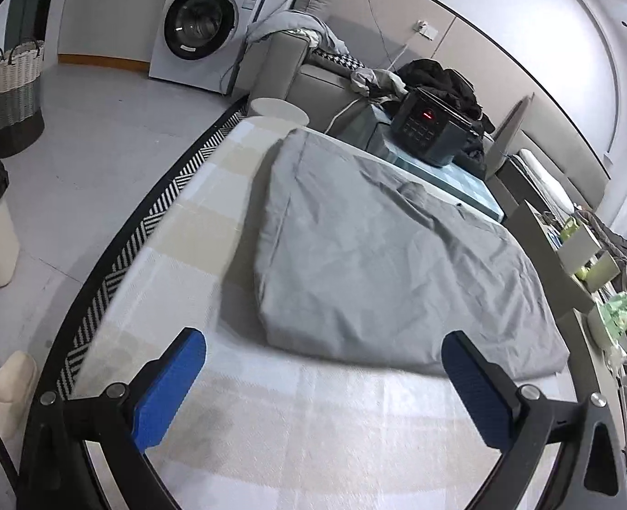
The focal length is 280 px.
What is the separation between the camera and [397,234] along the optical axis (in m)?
0.395

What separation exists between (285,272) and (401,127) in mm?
982

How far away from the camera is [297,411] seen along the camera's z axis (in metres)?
0.198

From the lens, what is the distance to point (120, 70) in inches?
58.90

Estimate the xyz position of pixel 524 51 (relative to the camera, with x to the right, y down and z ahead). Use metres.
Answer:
(1.991, -1.942, 1.559)

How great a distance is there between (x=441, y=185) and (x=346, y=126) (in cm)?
76.1

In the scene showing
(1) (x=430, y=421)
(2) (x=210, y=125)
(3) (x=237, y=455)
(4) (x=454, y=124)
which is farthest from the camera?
(2) (x=210, y=125)

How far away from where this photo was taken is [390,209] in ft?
1.426

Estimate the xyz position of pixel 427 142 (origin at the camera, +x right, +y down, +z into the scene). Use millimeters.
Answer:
(438, -434, 967)

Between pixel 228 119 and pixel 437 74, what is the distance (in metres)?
1.661

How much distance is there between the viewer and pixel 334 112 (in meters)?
1.519

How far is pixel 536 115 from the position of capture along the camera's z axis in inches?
75.28

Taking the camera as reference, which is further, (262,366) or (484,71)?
(484,71)

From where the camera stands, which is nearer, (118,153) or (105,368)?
(105,368)

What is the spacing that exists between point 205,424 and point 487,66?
9.792 ft

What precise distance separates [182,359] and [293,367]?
14.8cm

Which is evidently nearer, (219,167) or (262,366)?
(262,366)

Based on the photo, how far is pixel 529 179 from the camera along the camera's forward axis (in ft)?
6.596

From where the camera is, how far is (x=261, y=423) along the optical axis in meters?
0.183

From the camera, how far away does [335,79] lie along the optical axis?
1.461 m

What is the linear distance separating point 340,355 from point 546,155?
3.385 metres

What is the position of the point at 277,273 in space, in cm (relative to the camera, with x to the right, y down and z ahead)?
(-3.2, 1.6, 25.1)

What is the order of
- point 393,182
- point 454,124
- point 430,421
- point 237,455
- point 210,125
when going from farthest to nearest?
point 210,125 → point 454,124 → point 393,182 → point 430,421 → point 237,455
